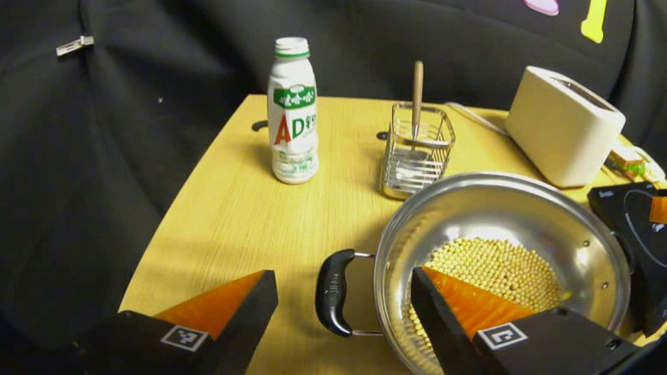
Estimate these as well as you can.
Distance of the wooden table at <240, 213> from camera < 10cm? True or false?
false
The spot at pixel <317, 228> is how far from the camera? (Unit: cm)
30.7
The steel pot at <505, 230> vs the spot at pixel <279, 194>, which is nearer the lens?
steel pot at <505, 230>
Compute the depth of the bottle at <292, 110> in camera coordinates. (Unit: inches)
11.0
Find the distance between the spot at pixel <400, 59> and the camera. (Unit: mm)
600
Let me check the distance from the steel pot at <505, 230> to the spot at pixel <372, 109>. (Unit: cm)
39.1
